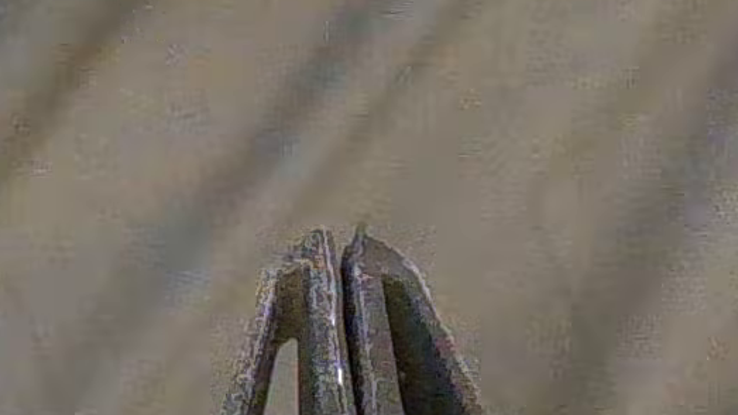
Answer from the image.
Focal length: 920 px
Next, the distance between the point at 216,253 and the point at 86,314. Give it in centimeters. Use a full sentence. Measured in 3D, the distance from the point at 216,253 to the point at 86,314 is 2.9 cm.
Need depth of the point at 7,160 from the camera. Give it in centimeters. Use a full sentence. The point at 7,160 has a depth from the camera of 17.3 cm.
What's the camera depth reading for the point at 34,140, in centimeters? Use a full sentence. The range from the camera to the point at 34,140 is 17.5 cm.
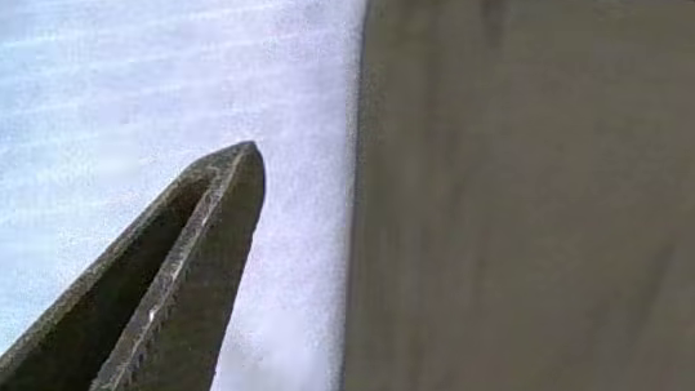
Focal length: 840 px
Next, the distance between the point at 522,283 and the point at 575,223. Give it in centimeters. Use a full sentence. Measured in 3D, the distance from the point at 522,283 to the point at 575,223 is 2.3 cm.
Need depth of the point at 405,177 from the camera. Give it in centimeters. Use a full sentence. The point at 405,177 has a depth from the camera of 23.2 cm.
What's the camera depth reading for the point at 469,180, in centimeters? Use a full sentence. The range from the camera to the point at 469,180 is 23.3 cm.
